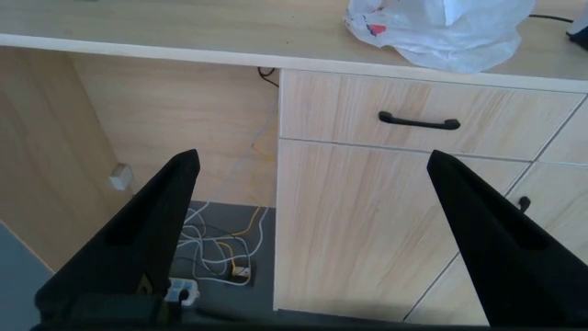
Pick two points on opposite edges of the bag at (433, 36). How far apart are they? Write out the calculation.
True span ≈ 26.2 cm
Edges: (356, 36), (519, 36)
Span in the image = 519 − 356 = 163 px
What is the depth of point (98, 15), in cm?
53.1
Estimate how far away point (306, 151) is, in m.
0.56
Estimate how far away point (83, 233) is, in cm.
115.7
